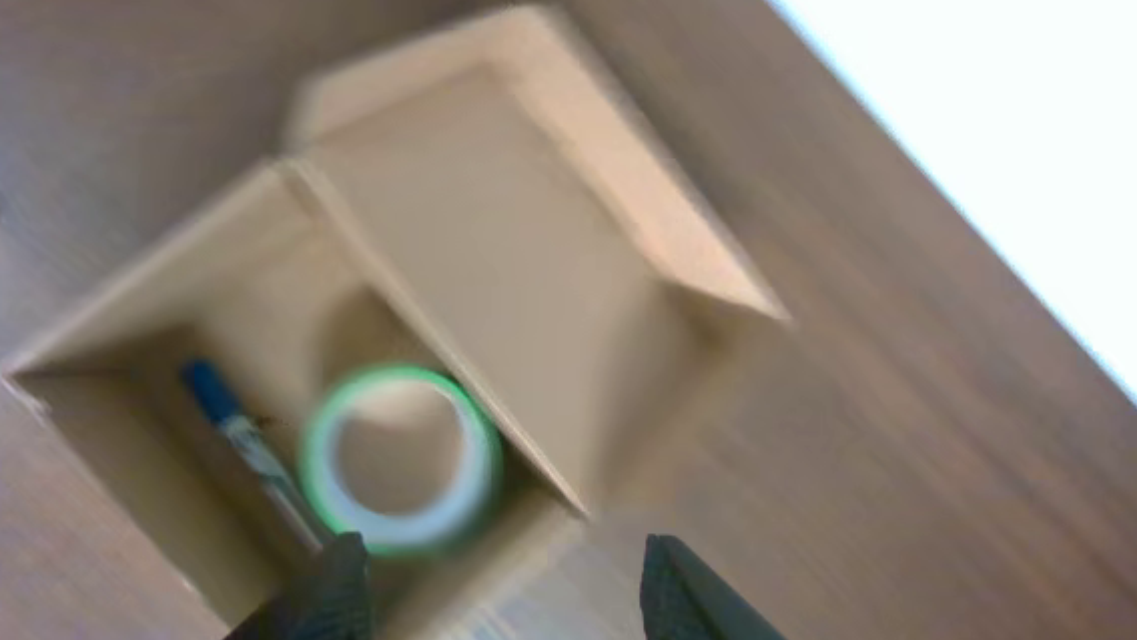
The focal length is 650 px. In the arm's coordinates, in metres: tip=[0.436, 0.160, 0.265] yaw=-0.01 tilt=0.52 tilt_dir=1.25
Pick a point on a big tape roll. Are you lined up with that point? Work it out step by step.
Big tape roll: pixel (402, 450)
Going straight down, the gripper lands at: (424, 419)
Offset right in the image ≈ -0.012 m
Offset up in the image ≈ -0.017 m
Image right, in the arm's axes = (cos(yaw), sin(yaw)) = (cos(-0.01), sin(-0.01)) = (1.000, -0.010)
Image up, in the arm's axes = (-sin(yaw), cos(yaw)) = (0.010, 1.000)
Move = offset right × image right + offset up × image up = -0.012 × (1.000, -0.010) + (-0.017) × (0.010, 1.000) = (-0.012, -0.017) m
Target = tip + move = (0.436, 0.160) + (-0.012, -0.017) = (0.424, 0.143) m
Length of the move = √((-0.012)² + (-0.017)²) = 0.021 m
Lined up (within 0.02 m)? 0.021 ≥ 0.02, so no
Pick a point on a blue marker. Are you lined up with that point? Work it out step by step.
Blue marker: pixel (201, 378)
Going straight down, the gripper lands at: (424, 419)
Offset right in the image ≈ -0.117 m
Offset up in the image ≈ 0.022 m
Image right, in the arm's axes = (cos(yaw), sin(yaw)) = (cos(-0.01), sin(-0.01)) = (1.000, -0.010)
Image up, in the arm's axes = (-sin(yaw), cos(yaw)) = (0.010, 1.000)
Move = offset right × image right + offset up × image up = -0.117 × (1.000, -0.010) + 0.022 × (0.010, 1.000) = (-0.117, 0.023) m
Target = tip + move = (0.436, 0.160) + (-0.117, 0.023) = (0.319, 0.183) m
Length of the move = √((-0.117)² + 0.023²) = 0.119 m
Lined up (within 0.02 m)? 0.119 ≥ 0.02, so no
